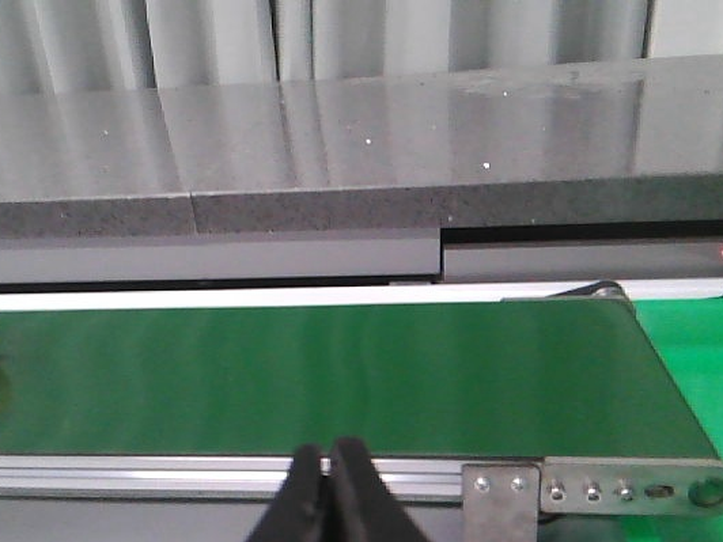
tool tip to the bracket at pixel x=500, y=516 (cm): 21.6
